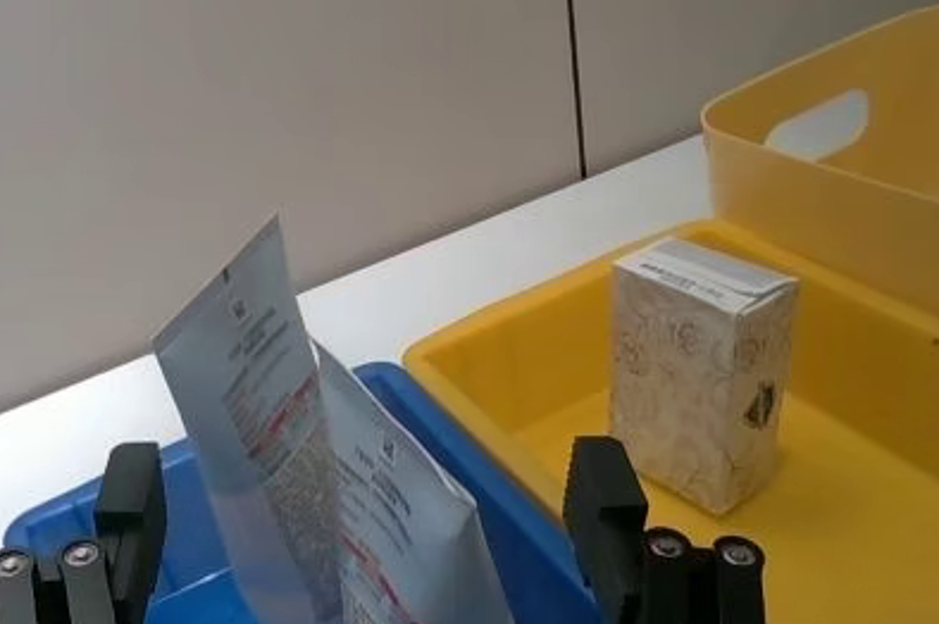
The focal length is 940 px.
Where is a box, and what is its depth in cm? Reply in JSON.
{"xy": [701, 320], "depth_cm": 33.7}
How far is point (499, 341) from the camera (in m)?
0.417
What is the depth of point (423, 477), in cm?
19.9
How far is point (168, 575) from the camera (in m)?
0.397
